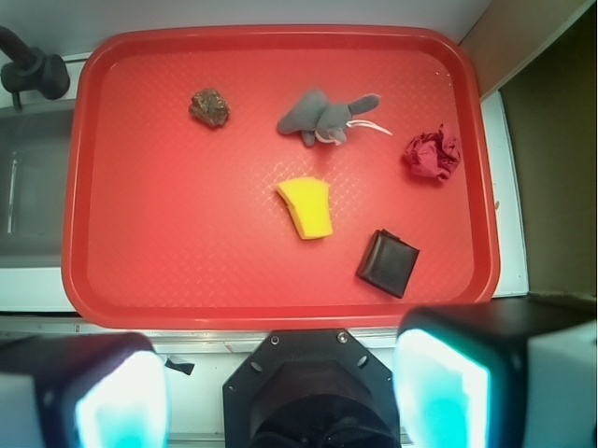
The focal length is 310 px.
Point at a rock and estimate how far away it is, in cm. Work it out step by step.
Location: (208, 107)
Edges: (195, 94), (225, 123)
Apparent size = √((225 - 195)² + (123 - 94)²) = 42 px
Actual size ≈ 3.7 cm
Distance from the camera = focal length · actual size / apparent size = 310 · 3.7 / 42 = 27.3 cm
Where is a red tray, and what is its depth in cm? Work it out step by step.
Location: (186, 271)
Edges: (68, 178), (489, 178)
Apparent size = 489 - 68 = 421 px
Actual size ≈ 39.2 cm
Distance from the camera = focal length · actual size / apparent size = 310 · 39.2 / 421 = 28.9 cm
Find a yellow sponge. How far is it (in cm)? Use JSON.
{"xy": [308, 206], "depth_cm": 26.0}
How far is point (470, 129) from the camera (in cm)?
28.8
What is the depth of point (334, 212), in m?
0.290
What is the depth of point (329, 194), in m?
0.291
